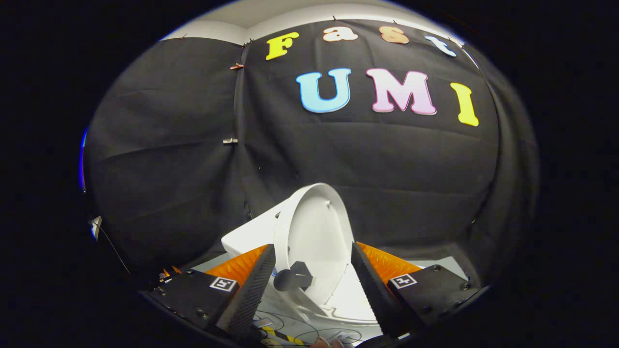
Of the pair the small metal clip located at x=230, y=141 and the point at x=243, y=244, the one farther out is the small metal clip located at x=230, y=141.
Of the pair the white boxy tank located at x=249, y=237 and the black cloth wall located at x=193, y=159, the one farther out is the black cloth wall.
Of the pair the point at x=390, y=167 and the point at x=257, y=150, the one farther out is the point at x=257, y=150.
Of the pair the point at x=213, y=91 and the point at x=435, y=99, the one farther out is the point at x=213, y=91.
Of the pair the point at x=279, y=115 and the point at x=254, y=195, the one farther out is the point at x=254, y=195.
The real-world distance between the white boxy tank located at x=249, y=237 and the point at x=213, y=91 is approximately 120.6 cm.
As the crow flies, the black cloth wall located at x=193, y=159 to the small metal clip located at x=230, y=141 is 34.2 cm.
